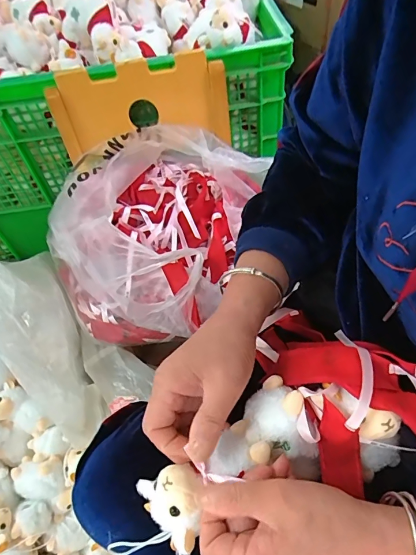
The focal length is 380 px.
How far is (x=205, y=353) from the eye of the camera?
0.961 feet

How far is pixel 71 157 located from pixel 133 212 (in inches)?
6.81

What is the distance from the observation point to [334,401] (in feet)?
0.94

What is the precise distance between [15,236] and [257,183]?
57.2 centimetres

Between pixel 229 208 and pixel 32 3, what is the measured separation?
2.012 feet

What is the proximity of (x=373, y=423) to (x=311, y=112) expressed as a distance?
281 millimetres

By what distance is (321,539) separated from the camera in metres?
0.21

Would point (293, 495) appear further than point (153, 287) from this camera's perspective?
No

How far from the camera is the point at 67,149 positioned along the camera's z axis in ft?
2.40

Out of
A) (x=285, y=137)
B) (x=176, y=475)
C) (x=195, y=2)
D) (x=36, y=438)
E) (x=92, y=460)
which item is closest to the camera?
(x=176, y=475)

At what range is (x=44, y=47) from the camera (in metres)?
0.77

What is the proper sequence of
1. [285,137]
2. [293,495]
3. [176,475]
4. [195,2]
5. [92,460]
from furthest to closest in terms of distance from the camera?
[195,2] > [285,137] > [92,460] > [176,475] > [293,495]

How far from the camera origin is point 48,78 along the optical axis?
68.3 centimetres

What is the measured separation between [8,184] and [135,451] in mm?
671

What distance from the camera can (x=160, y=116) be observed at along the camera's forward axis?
697mm

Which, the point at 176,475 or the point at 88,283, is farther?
the point at 88,283

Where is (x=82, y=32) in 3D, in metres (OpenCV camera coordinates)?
(-0.228, -0.448, 0.786)

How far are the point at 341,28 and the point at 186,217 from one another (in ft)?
1.33

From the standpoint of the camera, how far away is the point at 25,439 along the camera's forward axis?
669mm

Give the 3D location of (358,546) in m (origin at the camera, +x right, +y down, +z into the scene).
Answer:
(0.096, 0.171, 0.213)

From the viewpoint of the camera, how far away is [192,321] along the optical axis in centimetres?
60.8

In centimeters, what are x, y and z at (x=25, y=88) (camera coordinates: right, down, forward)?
(-29.0, -29.8, 67.6)

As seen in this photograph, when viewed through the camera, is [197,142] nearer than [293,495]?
No
